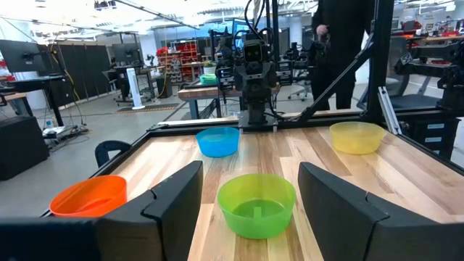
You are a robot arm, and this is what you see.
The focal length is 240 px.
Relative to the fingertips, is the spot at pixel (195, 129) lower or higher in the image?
higher
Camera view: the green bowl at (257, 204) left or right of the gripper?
right
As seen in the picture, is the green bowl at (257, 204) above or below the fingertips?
below
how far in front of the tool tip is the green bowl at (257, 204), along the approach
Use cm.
24.3
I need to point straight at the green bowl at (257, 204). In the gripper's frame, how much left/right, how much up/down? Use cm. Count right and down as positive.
3.0, 20.1
